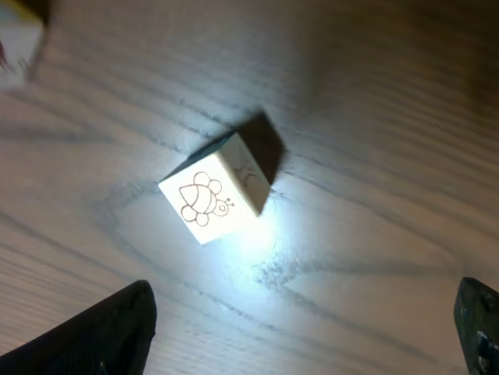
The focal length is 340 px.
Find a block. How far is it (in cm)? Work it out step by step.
Pixel: (215, 189)
Opposite edges: (179, 215), (258, 167)
Size in pixels = sqrt((258 - 179)^2 + (215 - 167)^2) = 92 px
Actual size ≈ 3.8 cm
Distance from the camera = focal length * actual size / size in pixels = 340 * 3.8 / 92 = 14.0 cm
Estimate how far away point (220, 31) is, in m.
0.136
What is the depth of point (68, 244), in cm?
18.3
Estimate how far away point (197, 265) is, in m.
0.180
